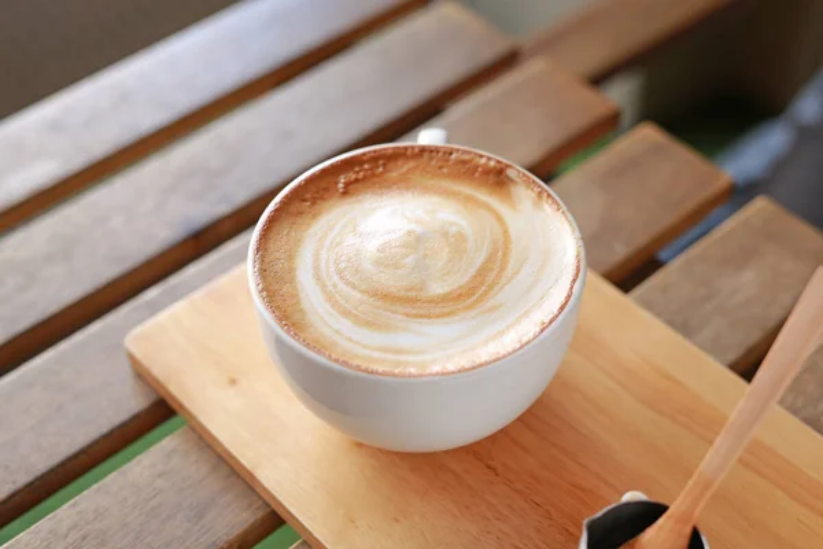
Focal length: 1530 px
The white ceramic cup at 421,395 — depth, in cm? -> 49.0 cm
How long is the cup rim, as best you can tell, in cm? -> 11.2 cm
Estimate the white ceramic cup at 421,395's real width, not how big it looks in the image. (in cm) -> 10.4 cm
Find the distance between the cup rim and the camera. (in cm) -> 48.7 cm
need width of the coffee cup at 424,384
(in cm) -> 10.6 cm
